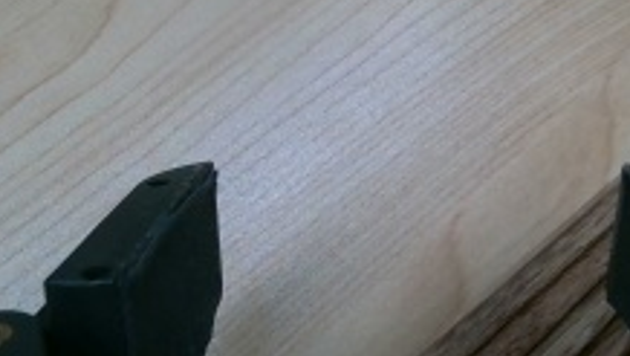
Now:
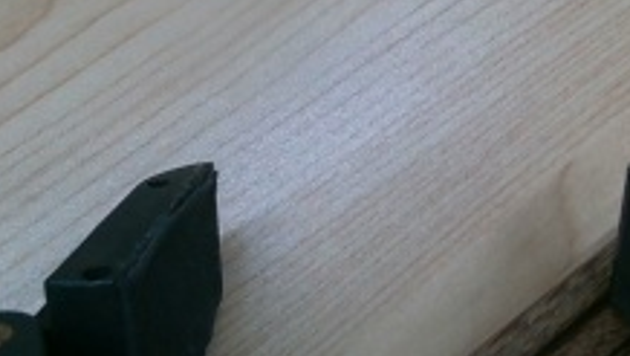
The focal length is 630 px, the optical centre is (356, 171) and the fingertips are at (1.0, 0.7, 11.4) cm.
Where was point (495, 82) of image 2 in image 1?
[392, 140]
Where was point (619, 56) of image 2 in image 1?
[506, 110]
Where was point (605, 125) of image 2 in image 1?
[492, 176]
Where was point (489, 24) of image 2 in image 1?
[387, 86]
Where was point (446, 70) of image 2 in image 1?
[347, 131]
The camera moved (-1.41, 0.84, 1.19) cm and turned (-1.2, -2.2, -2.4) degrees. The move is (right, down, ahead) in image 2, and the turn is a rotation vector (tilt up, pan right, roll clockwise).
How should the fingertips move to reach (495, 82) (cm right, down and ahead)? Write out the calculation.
Same point in image 1: (392, 140)
Lens distortion: small
With the camera's turn undone = (392, 140) rotated by (1.2, 2.2, 2.4) degrees = (418, 129)
Disparity in x = 418 − 495 = -77 px
Pixels from centre = 418 − 356 = 62 px
Depth = (focal length × move right − pixels from centre × move ahead) / disparity = (630 × (-1.41) − 62 × 1.19) / (-77) = (-888.3 − 73.78) / (-77) = -962.08 / (-77) = 12.5 cm
Right of the camera = (x − centre x) × depth / focal length = (495 − 356) × 12.5 / 630 = 2.8 cm
Down from the camera = (y − centre y) × depth / focal length = (82 − 171) × 12.5 / 630 = -1.8 cm
Offset = (right, down, depth) − fingertips = (2.8, -1.8, 12.5) − (1.0, 0.7, 11.4) = (1.8, -2.5, 1.1) cm
Would closing now pinch that exact spot? no
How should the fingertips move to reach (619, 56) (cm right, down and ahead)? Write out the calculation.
Same point in image 1: (506, 110)
Lens distortion: small
With the camera's turn undone = (506, 110) rotated by (1.2, 2.2, 2.4) degrees = (535, 103)
Disparity in x = 535 − 619 = -84 px
Pixels from centre = 535 − 356 = 179 px
Depth = (focal length × move right − pixels from centre × move ahead) / disparity = (630 × (-1.41) − 179 × 1.19) / (-84) = (-888.3 − 213.01) / (-84) = -1101.31 / (-84) = 13.1 cm
Right of the camera = (x − centre x) × depth / focal length = (619 − 356) × 13.1 / 630 = 5.5 cm
Down from the camera = (y − centre y) × depth / focal length = (56 − 171) × 13.1 / 630 = -2.4 cm
Offset = (right, down, depth) − fingertips = (5.5, -2.4, 13.1) − (1.0, 0.7, 11.4) = (4.5, -3.1, 1.7) cm
Would closing now pinch that exact spot? no
